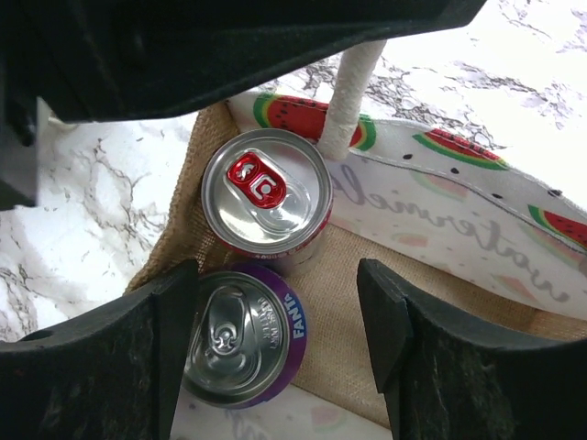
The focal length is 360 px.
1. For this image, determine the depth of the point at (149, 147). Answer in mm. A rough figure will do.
299 millimeters.
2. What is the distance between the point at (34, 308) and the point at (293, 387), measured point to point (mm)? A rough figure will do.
208 millimeters.
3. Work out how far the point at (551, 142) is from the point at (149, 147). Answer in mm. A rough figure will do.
320 millimeters.
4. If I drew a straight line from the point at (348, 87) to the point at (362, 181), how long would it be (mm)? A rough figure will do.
69 millimeters.
